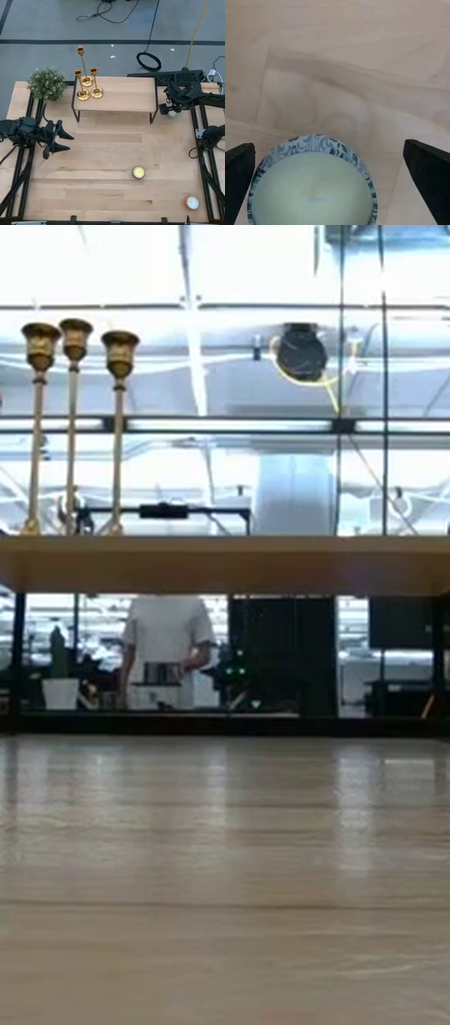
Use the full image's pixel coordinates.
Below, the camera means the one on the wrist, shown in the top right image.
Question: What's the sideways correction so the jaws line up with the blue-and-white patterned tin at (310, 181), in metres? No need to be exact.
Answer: 0.01 left

